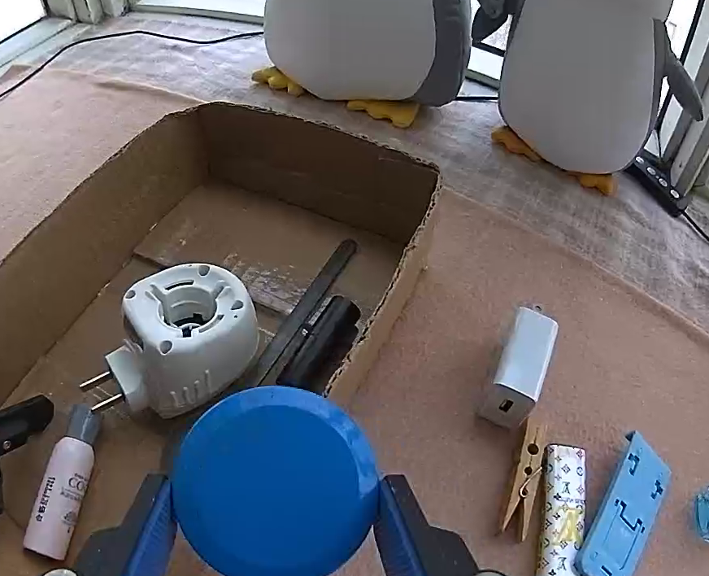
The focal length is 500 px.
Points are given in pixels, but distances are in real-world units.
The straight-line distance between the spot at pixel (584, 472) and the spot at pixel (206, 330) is 185 mm.
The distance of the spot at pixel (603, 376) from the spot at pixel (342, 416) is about 202 mm.
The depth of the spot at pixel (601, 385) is 252 mm.
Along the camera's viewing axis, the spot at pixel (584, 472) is 211 mm out.
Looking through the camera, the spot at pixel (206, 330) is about 196 mm away.
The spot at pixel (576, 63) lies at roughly 303 mm from the camera.
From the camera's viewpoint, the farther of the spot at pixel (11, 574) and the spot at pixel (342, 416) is the spot at pixel (11, 574).
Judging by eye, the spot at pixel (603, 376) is 255 mm from the camera.
